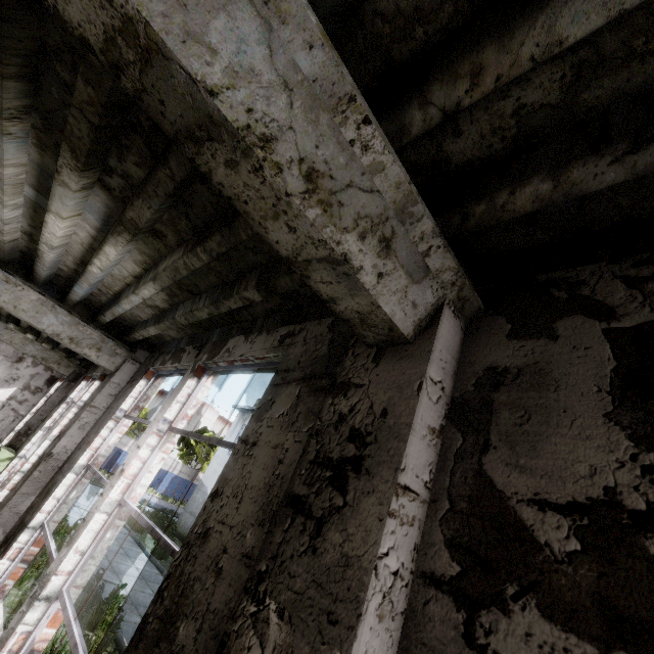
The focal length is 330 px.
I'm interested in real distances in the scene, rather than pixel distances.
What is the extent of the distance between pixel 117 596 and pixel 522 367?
984 centimetres

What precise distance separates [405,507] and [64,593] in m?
3.47

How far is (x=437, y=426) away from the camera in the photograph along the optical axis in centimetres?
141

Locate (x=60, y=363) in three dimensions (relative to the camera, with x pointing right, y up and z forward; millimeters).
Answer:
(-8058, -1098, 9898)

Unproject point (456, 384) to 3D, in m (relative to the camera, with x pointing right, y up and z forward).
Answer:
(0.61, -0.27, 1.54)

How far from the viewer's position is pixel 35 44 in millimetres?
1896

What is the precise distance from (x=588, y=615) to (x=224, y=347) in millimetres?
3548

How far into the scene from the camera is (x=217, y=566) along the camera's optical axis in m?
1.76

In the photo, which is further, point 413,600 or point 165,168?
point 165,168

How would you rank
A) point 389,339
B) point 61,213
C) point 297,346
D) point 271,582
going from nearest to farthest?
point 271,582
point 389,339
point 297,346
point 61,213

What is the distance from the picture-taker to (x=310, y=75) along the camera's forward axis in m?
1.08

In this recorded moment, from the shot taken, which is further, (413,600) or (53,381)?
(53,381)

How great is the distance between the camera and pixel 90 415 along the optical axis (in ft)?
17.6

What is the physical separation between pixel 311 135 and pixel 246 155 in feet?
0.78

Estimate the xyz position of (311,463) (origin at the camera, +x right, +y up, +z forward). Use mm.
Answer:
(-71, -616, 1476)

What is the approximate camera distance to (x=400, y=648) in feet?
3.46

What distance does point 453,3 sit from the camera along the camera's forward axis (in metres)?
1.13

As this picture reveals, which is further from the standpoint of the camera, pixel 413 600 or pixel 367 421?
pixel 367 421

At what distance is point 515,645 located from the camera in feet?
2.96

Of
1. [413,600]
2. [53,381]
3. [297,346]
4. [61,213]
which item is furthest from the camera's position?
[53,381]

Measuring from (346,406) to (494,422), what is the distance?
629 millimetres

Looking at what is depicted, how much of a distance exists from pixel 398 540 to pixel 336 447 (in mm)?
427

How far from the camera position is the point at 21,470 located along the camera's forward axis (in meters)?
6.88
